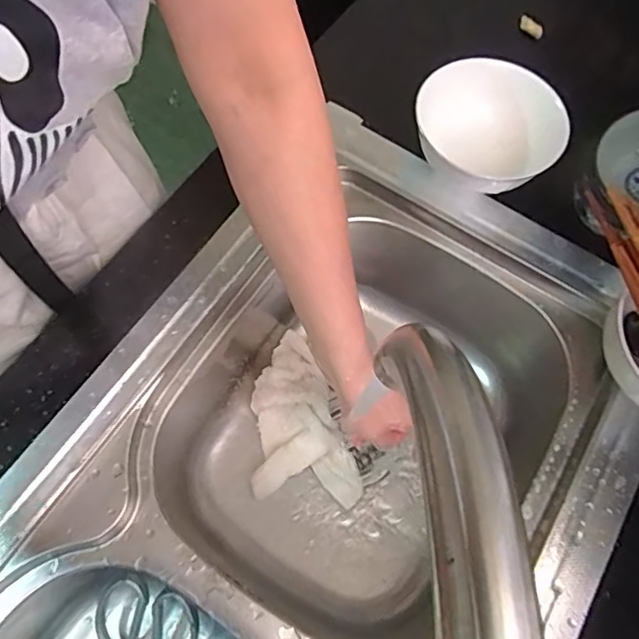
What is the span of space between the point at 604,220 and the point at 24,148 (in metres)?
0.463

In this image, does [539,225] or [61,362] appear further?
[539,225]

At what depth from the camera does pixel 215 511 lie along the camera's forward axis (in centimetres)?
60.4

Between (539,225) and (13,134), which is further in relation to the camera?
(539,225)

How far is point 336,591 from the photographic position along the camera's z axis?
59.5cm

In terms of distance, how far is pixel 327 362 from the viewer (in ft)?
1.487

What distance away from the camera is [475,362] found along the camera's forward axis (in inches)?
27.05

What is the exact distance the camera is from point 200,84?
34.9cm

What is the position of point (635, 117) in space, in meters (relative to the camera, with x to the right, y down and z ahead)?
(0.295, -0.189, 0.522)

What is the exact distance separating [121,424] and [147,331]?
0.085 m

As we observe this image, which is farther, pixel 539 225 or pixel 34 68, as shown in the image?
pixel 539 225

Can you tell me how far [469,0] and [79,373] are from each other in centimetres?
80.5

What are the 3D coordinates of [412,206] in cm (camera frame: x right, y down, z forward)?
(10.0, -12.1, 59.8)

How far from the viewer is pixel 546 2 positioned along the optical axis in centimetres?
85.9

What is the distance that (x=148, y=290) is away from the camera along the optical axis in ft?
1.739

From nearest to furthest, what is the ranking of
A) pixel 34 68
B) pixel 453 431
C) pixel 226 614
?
pixel 453 431 < pixel 34 68 < pixel 226 614

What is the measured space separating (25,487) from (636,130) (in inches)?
24.49

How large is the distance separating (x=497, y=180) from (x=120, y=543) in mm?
463

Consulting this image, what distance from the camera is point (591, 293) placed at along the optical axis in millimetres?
557

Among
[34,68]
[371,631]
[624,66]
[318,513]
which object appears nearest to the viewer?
[34,68]

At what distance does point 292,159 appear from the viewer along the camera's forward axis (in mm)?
367

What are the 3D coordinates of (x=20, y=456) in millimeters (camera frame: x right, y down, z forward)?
(-247, 113, 461)
